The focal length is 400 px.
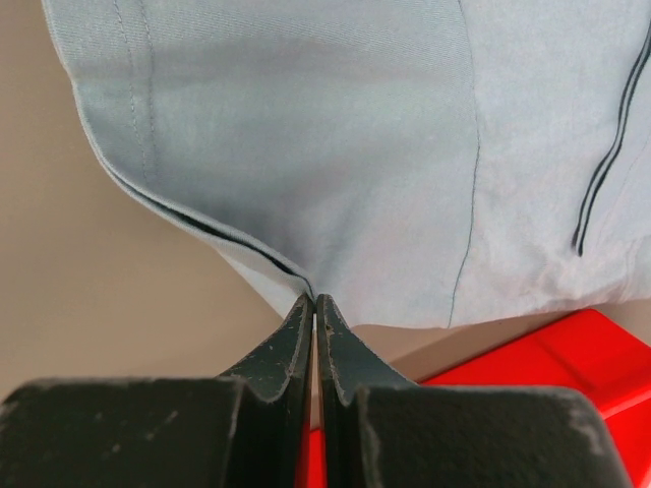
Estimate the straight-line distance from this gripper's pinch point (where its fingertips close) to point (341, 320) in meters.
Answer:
0.036

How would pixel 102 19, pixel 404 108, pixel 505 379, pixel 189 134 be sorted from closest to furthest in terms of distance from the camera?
1. pixel 102 19
2. pixel 189 134
3. pixel 404 108
4. pixel 505 379

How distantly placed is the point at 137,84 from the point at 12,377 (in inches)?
6.31

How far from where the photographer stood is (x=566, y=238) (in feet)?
0.821

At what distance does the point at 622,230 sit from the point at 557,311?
0.240ft

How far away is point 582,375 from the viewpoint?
25.8cm

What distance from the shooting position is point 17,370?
19.4cm

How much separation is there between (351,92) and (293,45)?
33mm

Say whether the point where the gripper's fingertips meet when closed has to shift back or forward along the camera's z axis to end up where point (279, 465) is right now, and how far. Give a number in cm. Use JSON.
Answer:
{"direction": "back", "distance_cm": 9.3}

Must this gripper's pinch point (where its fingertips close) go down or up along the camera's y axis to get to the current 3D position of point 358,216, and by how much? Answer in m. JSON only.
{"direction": "up", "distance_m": 0.036}

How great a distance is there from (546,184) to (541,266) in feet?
0.198

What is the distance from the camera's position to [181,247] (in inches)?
7.25

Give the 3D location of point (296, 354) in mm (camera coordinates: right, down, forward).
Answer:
(-6, 24, 89)

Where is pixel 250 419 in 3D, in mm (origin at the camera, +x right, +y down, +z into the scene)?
(-7, 15, 35)

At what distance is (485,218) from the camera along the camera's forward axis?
8.93 inches

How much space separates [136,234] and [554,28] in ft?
0.677

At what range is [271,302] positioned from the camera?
213mm

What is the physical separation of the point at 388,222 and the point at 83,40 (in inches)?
5.84

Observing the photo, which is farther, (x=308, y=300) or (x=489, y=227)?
(x=489, y=227)

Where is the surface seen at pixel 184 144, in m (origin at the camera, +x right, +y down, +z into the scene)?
(-0.057, -0.041, 0.160)

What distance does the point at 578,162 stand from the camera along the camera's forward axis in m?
0.221

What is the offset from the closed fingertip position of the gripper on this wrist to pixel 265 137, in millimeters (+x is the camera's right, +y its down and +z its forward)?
(-21, -66, 19)

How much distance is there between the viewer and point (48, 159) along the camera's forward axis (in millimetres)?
148

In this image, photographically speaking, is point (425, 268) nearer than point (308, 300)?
No

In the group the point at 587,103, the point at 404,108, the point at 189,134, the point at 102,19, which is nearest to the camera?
the point at 102,19

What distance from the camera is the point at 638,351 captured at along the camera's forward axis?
0.264 m

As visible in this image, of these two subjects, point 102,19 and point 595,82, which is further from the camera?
point 595,82
